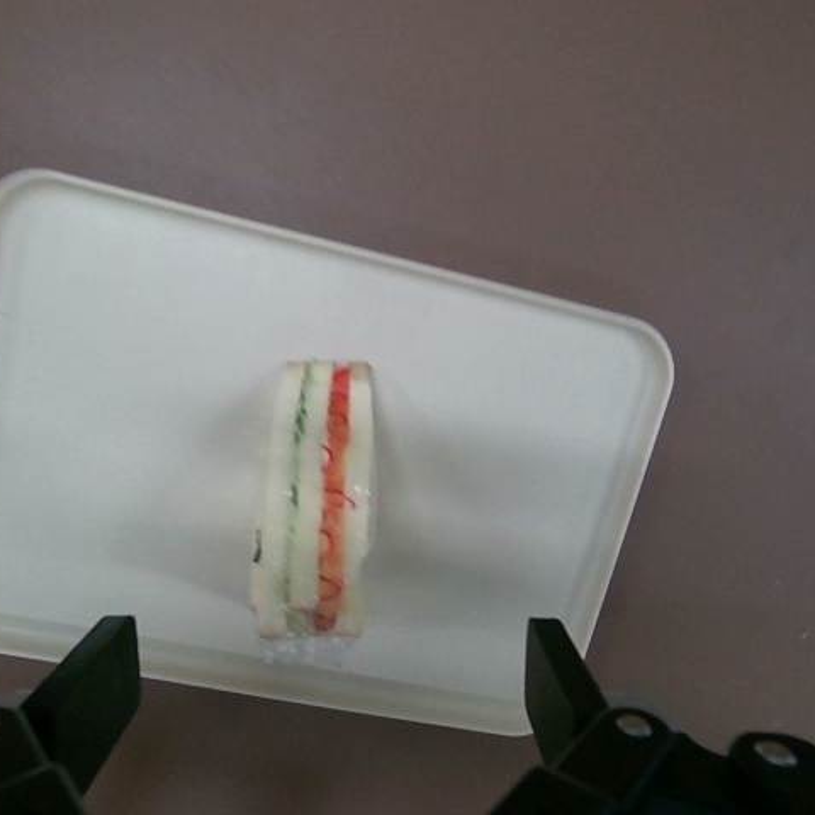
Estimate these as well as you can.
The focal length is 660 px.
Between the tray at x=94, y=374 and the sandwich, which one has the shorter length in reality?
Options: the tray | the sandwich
the sandwich

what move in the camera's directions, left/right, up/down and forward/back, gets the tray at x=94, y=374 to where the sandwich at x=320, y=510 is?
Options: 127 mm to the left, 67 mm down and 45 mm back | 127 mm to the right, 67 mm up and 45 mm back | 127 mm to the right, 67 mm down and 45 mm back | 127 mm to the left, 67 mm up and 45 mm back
127 mm to the right, 67 mm down and 45 mm back

